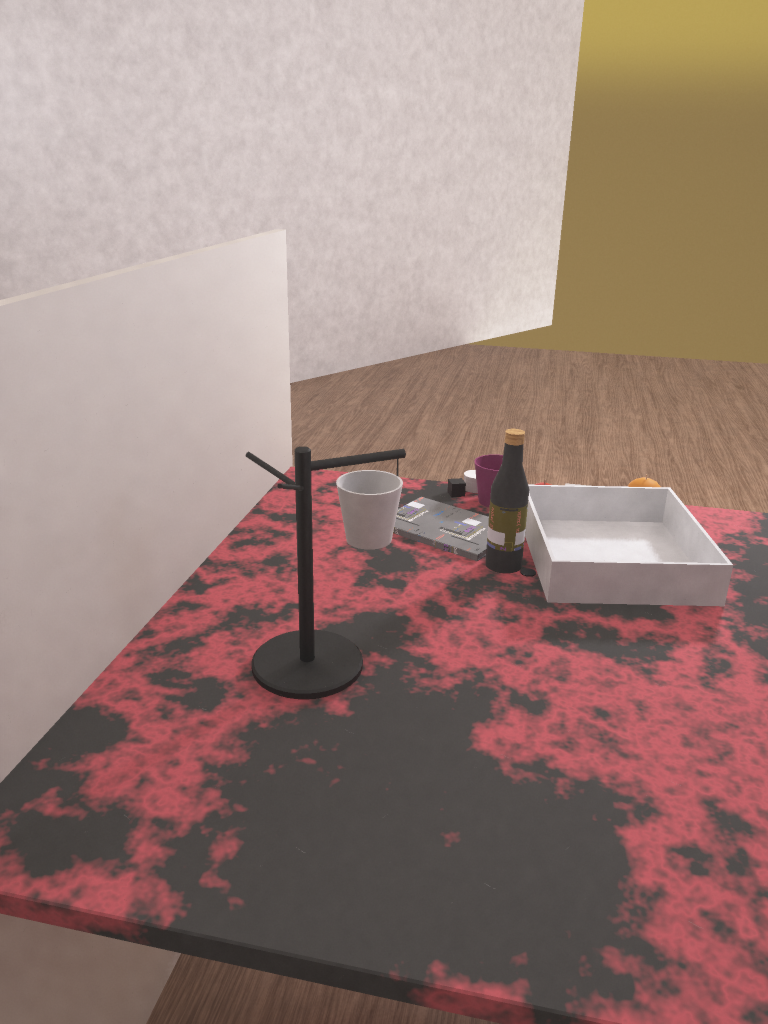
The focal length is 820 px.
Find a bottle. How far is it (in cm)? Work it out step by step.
Position in the image: (508, 508)
Endpoints: (502, 572), (515, 429)
Span in pixels = sqrt((515 - 502)^2 + (572 - 429)^2) = 144 px
Real span ≈ 23.7 cm
Depth = focal length * real span / span in pixels = 820 * 23.7 / 144 = 135.0 cm
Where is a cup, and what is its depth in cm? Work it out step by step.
Position in the image: (369, 510)
Endpoints: (341, 510), (397, 510)
Span in pixels = 397 - 341 = 56 px
Real span ≈ 6.8 cm
Depth = focal length * real span / span in pixels = 820 * 6.8 / 56 = 99.6 cm
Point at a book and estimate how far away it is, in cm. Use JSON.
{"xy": [444, 527], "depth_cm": 145.8}
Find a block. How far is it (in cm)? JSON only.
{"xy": [456, 487], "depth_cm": 161.0}
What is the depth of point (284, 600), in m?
1.239
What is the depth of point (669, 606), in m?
1.244
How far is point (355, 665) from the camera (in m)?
1.063
